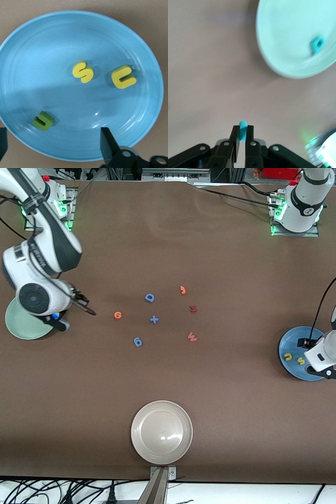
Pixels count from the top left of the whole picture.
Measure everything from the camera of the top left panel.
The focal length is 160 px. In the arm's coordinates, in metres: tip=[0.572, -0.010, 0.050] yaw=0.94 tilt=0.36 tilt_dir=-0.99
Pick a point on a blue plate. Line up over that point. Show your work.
Blue plate: pixel (26, 72)
Where the gripper would land: (61, 102)
Error right in the picture ~ -0.045 m
Error up in the picture ~ 0.039 m
Picture right, in the arm's axes = (cos(yaw), sin(yaw)) = (cos(0.94), sin(0.94)) = (0.590, 0.808)
Picture up, in the arm's axes = (-sin(yaw), cos(yaw)) = (-0.808, 0.590)
Move = error right * picture right + error up * picture up = -0.045 * (0.590, 0.808) + 0.039 * (-0.808, 0.590) = (-0.058, -0.013) m
Goal = tip + move = (0.572, -0.010) + (-0.058, -0.013) = (0.514, -0.023) m
Distance to move = sqrt((-0.058)**2 + (-0.013)**2) = 0.059 m
Already lined up (within 0.02 m)? 0.059 >= 0.02, so no
